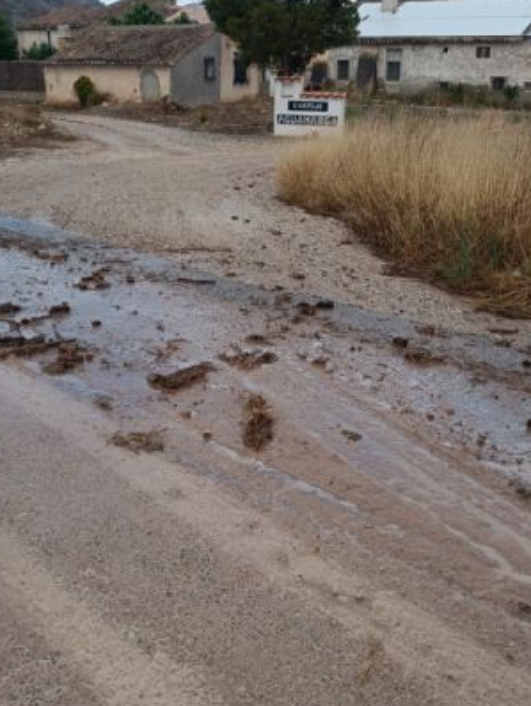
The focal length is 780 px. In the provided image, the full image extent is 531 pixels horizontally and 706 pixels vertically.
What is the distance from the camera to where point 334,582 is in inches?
115

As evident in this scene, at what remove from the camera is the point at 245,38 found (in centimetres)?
2821

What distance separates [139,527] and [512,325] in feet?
13.4

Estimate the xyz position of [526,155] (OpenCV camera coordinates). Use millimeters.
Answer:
(3072, -2326, 9420)

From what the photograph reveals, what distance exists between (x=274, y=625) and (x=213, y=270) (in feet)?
17.1

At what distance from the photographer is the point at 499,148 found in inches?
384

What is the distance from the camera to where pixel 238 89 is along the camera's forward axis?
40904mm

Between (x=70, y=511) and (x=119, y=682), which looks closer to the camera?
(x=119, y=682)

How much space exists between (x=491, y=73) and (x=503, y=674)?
41.4 m

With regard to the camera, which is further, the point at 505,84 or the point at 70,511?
the point at 505,84

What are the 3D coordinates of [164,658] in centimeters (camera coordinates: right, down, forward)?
(-33, 100, 248)

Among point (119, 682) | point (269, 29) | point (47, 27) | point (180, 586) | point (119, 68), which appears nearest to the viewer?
point (119, 682)

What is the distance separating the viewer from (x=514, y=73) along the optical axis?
39199 mm

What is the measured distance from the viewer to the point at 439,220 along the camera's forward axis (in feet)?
28.0

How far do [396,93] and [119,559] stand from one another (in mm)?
41666

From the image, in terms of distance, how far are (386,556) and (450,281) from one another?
470 cm

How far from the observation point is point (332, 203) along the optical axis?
1051cm

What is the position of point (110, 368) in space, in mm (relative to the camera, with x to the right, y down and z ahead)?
(-1002, 100, 4992)

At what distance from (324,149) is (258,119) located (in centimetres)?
1758

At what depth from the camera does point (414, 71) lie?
4164cm

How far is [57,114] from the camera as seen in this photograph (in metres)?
31.6

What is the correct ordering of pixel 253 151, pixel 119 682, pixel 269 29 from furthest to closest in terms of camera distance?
pixel 269 29 > pixel 253 151 > pixel 119 682
